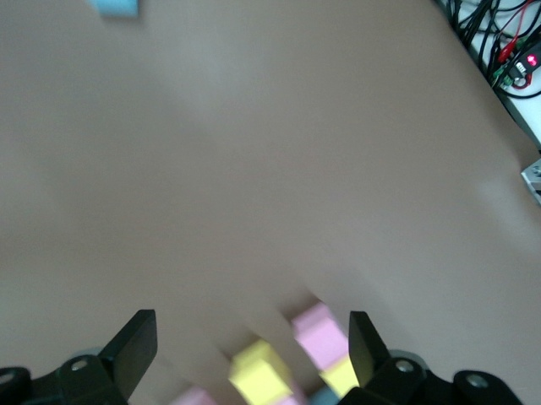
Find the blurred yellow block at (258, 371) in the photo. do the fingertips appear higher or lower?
higher
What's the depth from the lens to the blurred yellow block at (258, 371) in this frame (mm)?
488
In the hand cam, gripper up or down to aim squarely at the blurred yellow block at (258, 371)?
down
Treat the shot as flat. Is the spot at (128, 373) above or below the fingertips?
below
